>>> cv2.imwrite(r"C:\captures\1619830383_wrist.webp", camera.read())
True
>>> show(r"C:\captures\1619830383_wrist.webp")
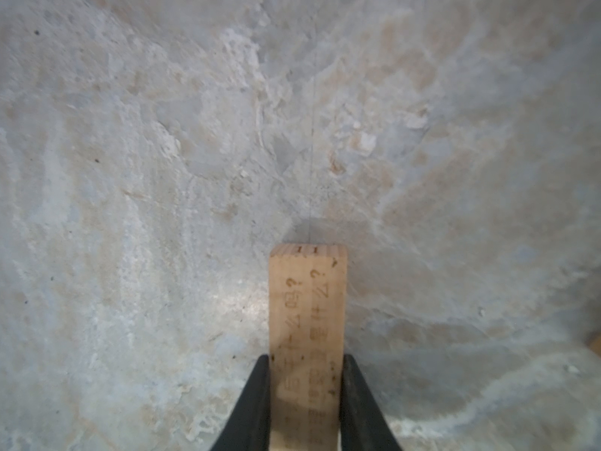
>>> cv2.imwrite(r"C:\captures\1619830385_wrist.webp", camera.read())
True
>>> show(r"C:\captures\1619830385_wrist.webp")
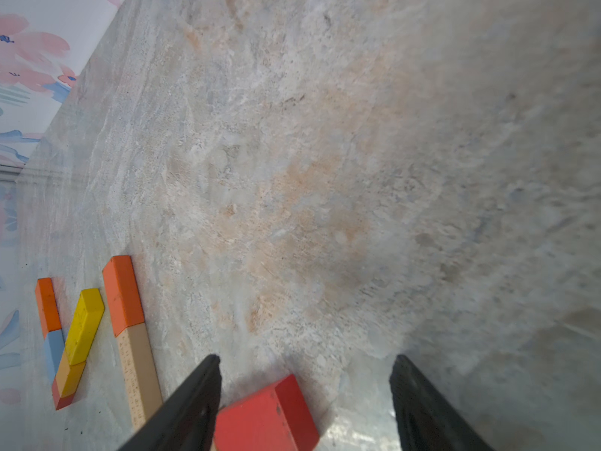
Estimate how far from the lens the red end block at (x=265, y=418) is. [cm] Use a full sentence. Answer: The red end block at (x=265, y=418) has a depth from the camera of 12.1cm.
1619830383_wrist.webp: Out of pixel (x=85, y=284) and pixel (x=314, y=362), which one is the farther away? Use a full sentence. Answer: Looking at pixel (x=85, y=284) and pixel (x=314, y=362), the one further back is pixel (x=85, y=284).
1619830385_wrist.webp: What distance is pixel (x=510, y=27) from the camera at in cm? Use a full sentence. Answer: The camera's distance to pixel (x=510, y=27) comes out to 7.9cm.
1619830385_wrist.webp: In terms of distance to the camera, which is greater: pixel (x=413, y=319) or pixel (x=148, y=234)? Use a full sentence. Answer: Of pixel (x=413, y=319) and pixel (x=148, y=234), the more distant from the viewpoint is pixel (x=148, y=234).
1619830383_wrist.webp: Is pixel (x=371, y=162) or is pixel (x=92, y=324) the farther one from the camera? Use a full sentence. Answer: Checking pixel (x=371, y=162) against pixel (x=92, y=324), the farther from the camera turns out to be pixel (x=92, y=324).
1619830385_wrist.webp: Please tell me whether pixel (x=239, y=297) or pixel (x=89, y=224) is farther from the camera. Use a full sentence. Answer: Of pixel (x=239, y=297) and pixel (x=89, y=224), the more remote from the camera is pixel (x=89, y=224).
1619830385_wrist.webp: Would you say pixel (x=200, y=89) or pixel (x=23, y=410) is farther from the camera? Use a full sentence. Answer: Of pixel (x=200, y=89) and pixel (x=23, y=410), the one farther from the camera is pixel (x=23, y=410).
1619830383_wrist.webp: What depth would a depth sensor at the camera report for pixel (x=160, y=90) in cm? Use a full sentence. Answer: The photo places pixel (x=160, y=90) at a depth of 9.6cm.
